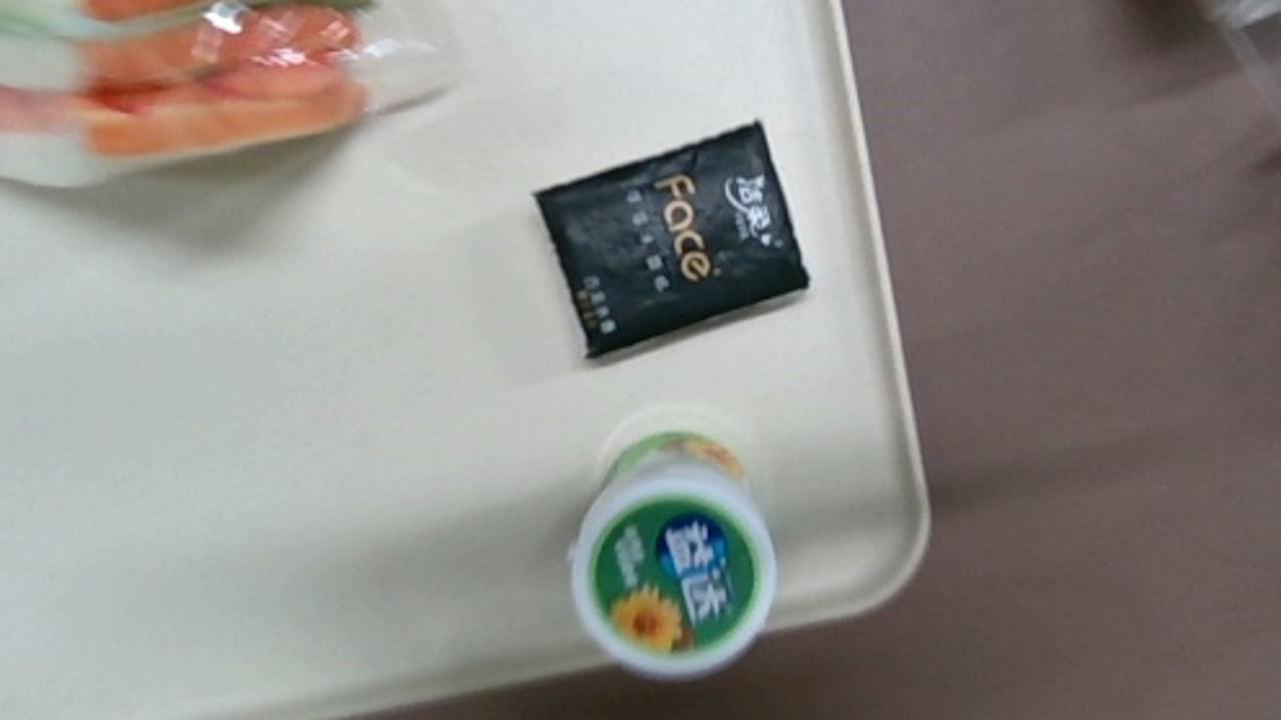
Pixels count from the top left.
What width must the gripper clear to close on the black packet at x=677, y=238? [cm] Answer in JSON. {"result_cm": 6.9}
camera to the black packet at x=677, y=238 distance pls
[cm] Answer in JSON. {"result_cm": 30.2}
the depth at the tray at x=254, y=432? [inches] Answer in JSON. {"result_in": 13.1}
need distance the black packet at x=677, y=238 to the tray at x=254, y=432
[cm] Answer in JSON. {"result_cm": 15.9}
